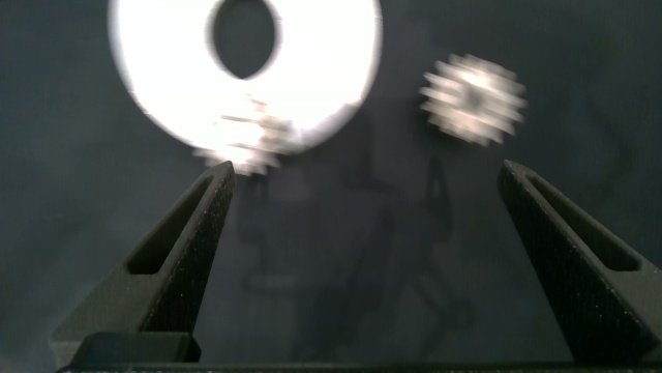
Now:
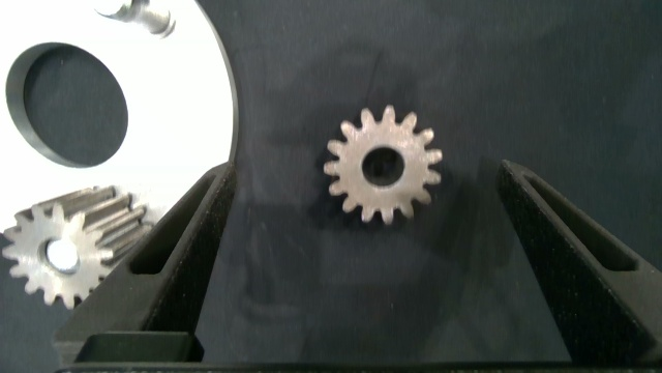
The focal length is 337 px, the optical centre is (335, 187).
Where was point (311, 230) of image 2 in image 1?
[391, 150]
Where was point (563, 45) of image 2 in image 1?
[580, 36]
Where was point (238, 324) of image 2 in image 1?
[319, 223]
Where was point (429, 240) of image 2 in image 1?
[475, 167]
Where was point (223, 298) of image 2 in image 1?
[312, 200]
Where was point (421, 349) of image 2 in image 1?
[457, 255]
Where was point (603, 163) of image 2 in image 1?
[599, 121]
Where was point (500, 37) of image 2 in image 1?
[540, 26]
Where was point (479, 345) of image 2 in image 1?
[500, 255]
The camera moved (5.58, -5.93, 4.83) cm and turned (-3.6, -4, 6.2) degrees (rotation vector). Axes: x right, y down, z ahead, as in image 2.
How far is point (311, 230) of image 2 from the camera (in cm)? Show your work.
In image 1: (391, 150)
Lens distortion: small
With the camera's turn undone = (391, 150) rotated by (3.6, 4, -6.2) degrees = (411, 120)
Parallax in y = 120 - 230 = -110 px
Pixels from centre = 120 - 187 = -67 px
Depth = (focal length * move down - pixels from centre * move ahead) / parallax = (337 * (-5.93) - (-67) * 4.83) / (-110) = (-1998.41 - (-323.61)) / (-110) = -1674.8 / (-110) = 15.2 cm
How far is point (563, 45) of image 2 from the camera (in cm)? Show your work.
In image 1: (580, 36)
Lens distortion: small
With the camera's turn undone = (580, 36) rotated by (3.6, 4, -6.2) degrees = (606, -29)
Parallax in y = -29 - 45 = -74 px
Pixels from centre = -29 - 187 = -216 px
Depth = (focal length * move down - pixels from centre * move ahead) / parallax = (337 * (-5.93) - (-216) * 4.83) / (-74) = (-1998.41 - (-1043.28)) / (-74) = -955.13 / (-74) = 12.9 cm
